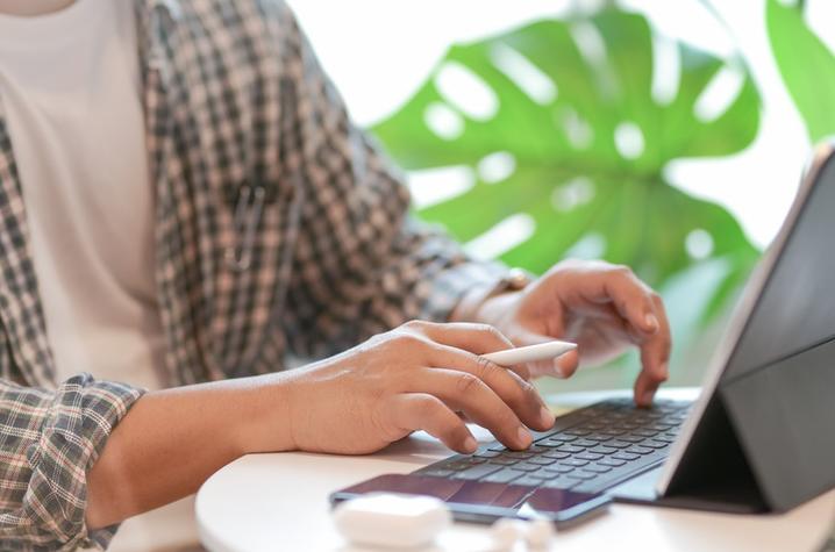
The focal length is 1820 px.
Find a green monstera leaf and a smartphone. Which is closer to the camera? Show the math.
Green monstera leaf: at (582, 147), depth ≈ 221.7 cm
Smartphone: at (486, 497), depth ≈ 94.3 cm
Comparison: 94.3 < 221.7
Closer to the camera: smartphone
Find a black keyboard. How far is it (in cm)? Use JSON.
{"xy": [578, 450], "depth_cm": 105.4}
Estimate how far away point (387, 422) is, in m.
1.061
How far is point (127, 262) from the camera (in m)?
1.533
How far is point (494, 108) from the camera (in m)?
2.207
